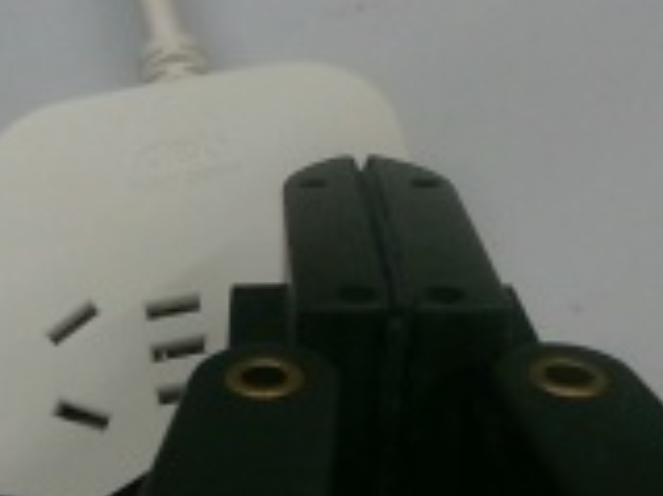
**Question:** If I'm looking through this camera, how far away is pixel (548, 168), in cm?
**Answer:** 17.7 cm.

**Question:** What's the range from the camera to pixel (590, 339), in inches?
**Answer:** 6.3 in.

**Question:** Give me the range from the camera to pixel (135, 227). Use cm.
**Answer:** 13.2 cm.

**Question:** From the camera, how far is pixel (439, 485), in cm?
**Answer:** 8.5 cm.

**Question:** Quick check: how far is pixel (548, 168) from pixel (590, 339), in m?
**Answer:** 0.036 m.

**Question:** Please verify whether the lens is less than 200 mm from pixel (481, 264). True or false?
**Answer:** True.

